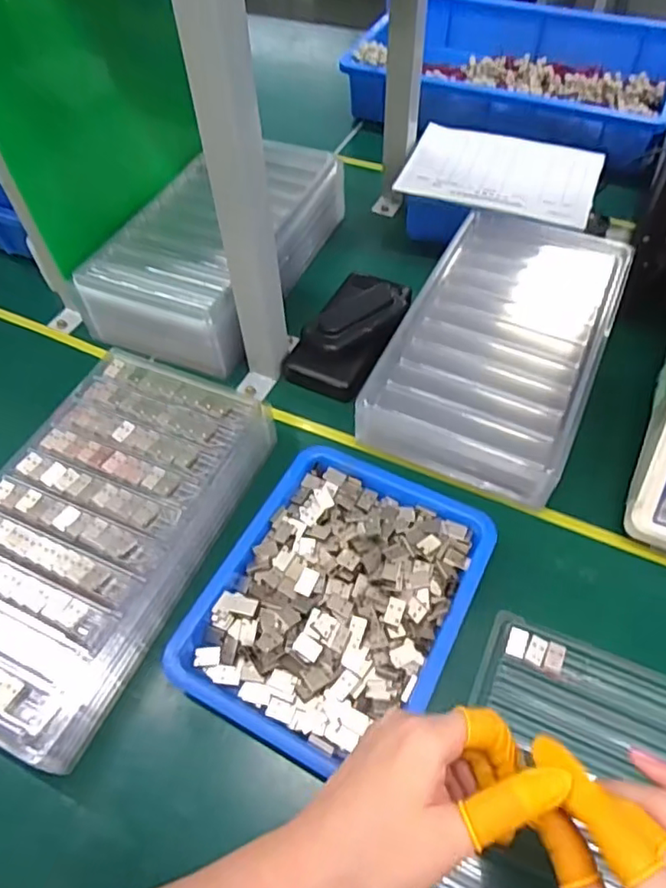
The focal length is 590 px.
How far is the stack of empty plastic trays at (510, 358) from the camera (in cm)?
55.8
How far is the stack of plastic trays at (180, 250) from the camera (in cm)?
65.5
